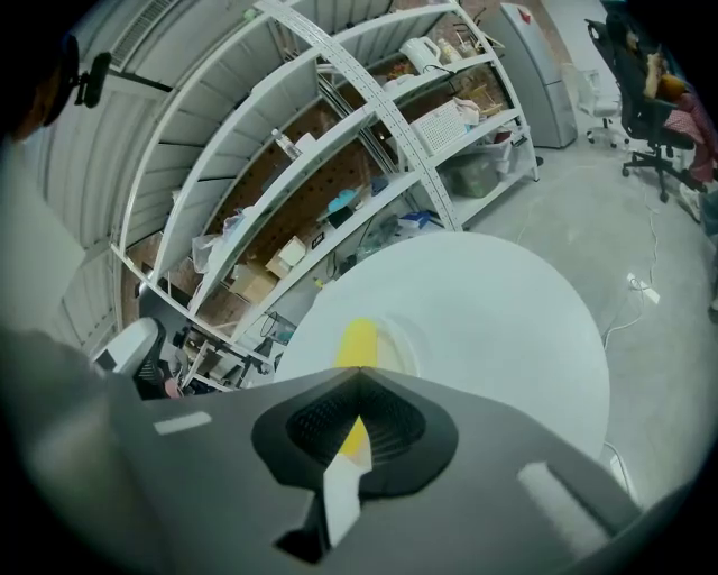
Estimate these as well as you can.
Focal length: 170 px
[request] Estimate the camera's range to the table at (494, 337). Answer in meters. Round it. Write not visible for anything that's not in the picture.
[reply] 0.14
